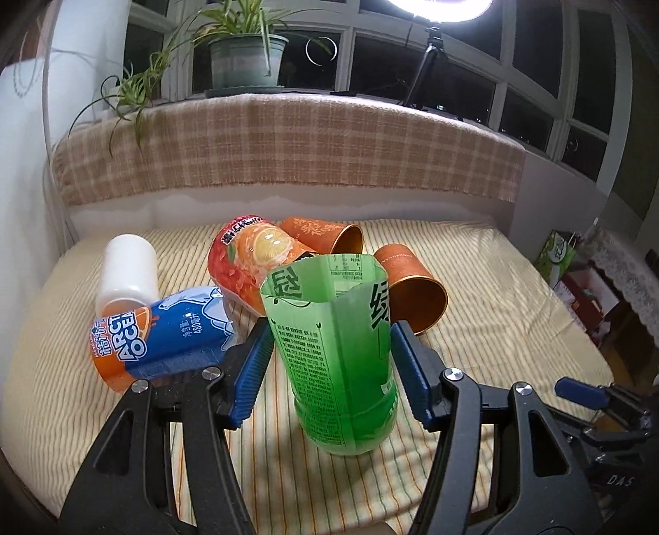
Q: distance between the spot at pixel (524, 289) and the spot at pixel (492, 95), in inches? Answer in JSON.
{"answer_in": 52.0}
What's the spatial distance between the spot at pixel (444, 412) and the spot at pixel (393, 159), in inches? Answer in JSON.
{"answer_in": 14.5}
Let me know the depth of the spot at pixel (444, 412). (Unit: inches) Answer in JSON.
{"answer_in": 2.6}
How far is the spot at pixel (193, 193) from where the picture was taken, in inches? Answer in JSON.
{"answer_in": 13.6}
What is the depth value of the spot at pixel (393, 159), in inches? Answer in JSON.
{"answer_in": 14.4}
Where along the depth axis is the spot at pixel (524, 289), counting from the camera, in inches? Answer in JSON.
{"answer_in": 12.0}
I want to know how far the spot at pixel (492, 95) is from the camera. (Unit: inches) Answer in JSON.
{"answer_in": 38.1}
